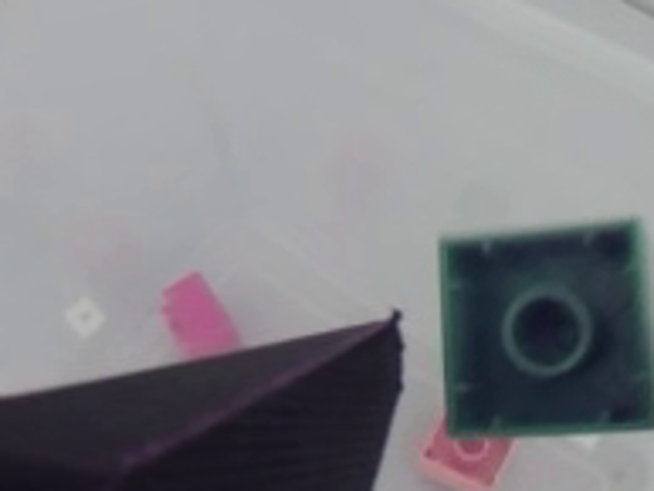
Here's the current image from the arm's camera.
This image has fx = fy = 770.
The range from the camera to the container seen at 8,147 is 25.5 centimetres.
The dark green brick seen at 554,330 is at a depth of 11.6 centimetres.
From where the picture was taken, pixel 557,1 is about 46.0 centimetres away.
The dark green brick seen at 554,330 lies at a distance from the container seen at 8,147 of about 20.9 centimetres.
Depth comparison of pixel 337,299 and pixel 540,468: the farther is pixel 337,299.
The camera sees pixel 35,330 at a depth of 35.9 centimetres.
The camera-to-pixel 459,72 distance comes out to 23.0 centimetres.
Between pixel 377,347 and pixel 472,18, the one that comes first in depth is pixel 377,347.
